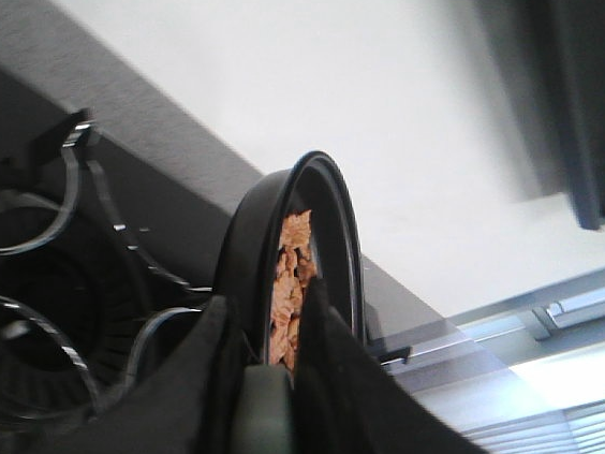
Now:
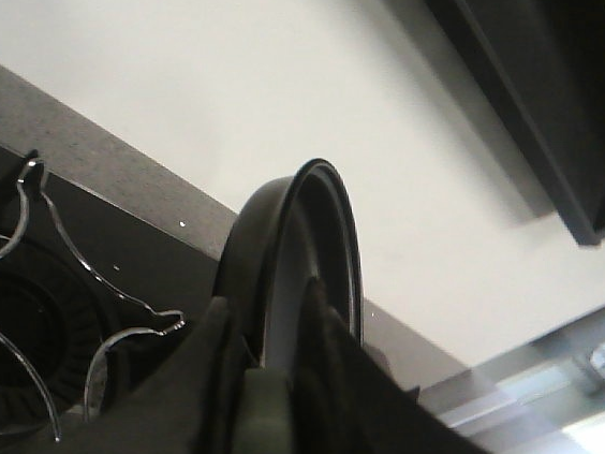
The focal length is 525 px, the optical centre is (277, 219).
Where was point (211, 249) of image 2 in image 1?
[229, 206]
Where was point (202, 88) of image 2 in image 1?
[242, 35]
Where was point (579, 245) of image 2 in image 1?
[580, 226]
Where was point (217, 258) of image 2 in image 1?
[233, 211]
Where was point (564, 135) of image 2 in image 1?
[603, 129]
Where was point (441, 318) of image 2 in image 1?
[430, 273]
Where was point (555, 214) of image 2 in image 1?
[562, 194]
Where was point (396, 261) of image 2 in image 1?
[401, 221]
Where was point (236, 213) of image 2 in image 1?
[253, 161]
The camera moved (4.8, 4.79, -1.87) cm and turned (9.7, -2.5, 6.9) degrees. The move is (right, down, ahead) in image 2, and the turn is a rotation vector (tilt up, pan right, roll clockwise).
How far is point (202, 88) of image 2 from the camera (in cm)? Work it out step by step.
Same point in image 1: (242, 35)
Lens distortion: small
Corrected for the turn = (242, 35) rotated by (-9.7, 2.5, -6.9) degrees = (250, 134)
Shift in x = 250 − 202 = 48 px
Pixels from centre = 250 − 277 = -27 px
Depth = (focal length × move right − pixels from centre × move ahead) / shift = (525 × 4.8 − (-27) × (-1.87)) / 48 = (2520 − 50.49) / 48 = 2469.51 / 48 = 51.4 cm
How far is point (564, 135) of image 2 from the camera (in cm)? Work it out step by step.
Same point in image 1: (603, 129)
Lens distortion: small
Corrected for the turn = (603, 129) rotated by (-9.7, 2.5, -6.9) degrees = (620, 177)
Shift in x = 620 − 564 = 56 px
Pixels from centre = 620 − 277 = 343 px
Depth = (focal length × move right − pixels from centre × move ahead) / shift = (525 × 4.8 − 343 × (-1.87)) / 56 = (2520 − (-641.41)) / 56 = 3161.41 / 56 = 56.5 cm
